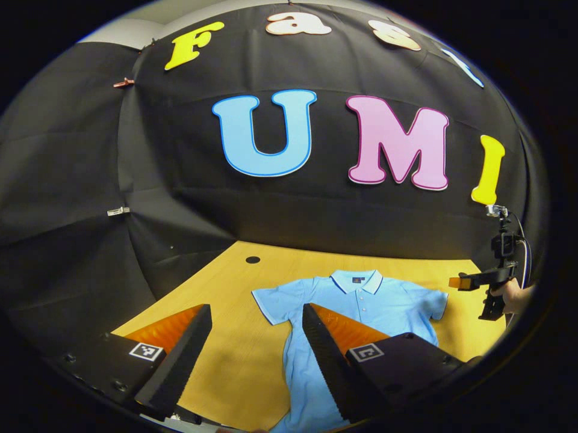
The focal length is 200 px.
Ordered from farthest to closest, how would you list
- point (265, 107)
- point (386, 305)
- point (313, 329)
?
point (265, 107) > point (386, 305) > point (313, 329)

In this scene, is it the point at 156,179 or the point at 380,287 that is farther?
the point at 156,179

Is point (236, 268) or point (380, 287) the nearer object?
point (380, 287)

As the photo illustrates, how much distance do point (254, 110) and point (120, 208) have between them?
627 mm

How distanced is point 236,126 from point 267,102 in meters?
0.132

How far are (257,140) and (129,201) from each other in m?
0.554

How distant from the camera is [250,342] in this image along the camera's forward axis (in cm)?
32.2

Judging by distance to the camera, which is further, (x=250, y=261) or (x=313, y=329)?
(x=250, y=261)

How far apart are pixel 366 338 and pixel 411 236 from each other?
2.126 ft

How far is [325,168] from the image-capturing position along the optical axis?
0.560 m

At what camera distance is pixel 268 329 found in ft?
1.193

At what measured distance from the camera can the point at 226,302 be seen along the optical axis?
17.45 inches

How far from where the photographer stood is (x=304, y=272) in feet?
1.976

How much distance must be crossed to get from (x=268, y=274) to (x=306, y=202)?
29.2 centimetres

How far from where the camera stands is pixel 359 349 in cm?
7.2

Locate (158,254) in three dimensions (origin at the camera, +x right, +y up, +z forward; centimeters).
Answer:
(-54.6, -18.5, 66.1)

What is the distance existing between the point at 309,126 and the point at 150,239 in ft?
2.497

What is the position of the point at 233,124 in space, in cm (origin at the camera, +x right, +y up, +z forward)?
(-16.5, 34.0, 53.5)

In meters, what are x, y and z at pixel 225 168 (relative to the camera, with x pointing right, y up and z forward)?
(-0.214, 0.192, 0.618)

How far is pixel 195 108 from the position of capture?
0.530 metres

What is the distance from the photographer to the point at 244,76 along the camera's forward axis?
0.468m

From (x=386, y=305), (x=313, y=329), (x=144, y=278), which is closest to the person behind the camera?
(x=313, y=329)

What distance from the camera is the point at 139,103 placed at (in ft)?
1.682
